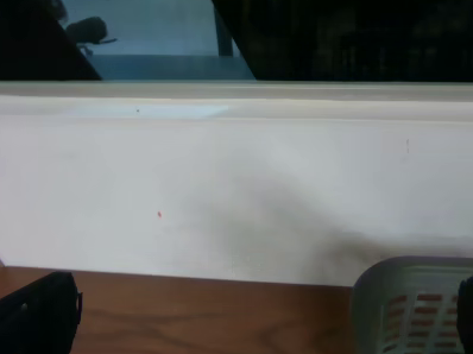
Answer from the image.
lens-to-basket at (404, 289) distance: 406 mm.
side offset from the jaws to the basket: Right by 143 mm.
